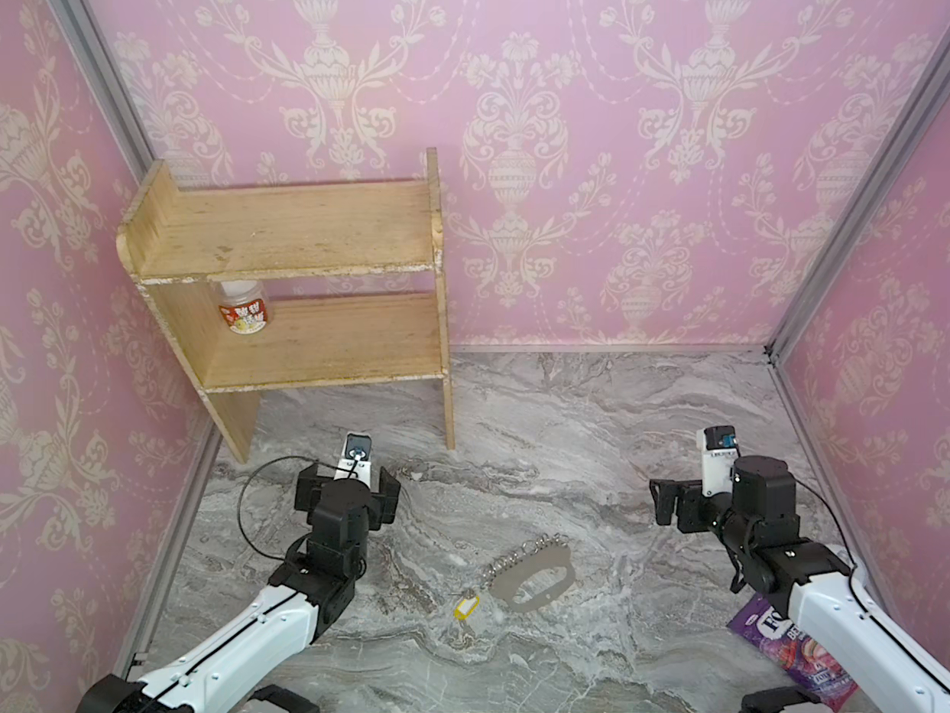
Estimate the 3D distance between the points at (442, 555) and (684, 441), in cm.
50.7
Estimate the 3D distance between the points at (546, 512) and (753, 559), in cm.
40.3
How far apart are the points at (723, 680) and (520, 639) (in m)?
0.291
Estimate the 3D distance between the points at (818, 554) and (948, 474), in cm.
39.8
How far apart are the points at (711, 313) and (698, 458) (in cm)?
34.1
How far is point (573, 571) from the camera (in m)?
0.914
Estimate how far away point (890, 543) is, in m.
0.936
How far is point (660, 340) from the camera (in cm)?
126.4
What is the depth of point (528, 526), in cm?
96.5
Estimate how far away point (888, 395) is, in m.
0.951
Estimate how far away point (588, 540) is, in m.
0.950
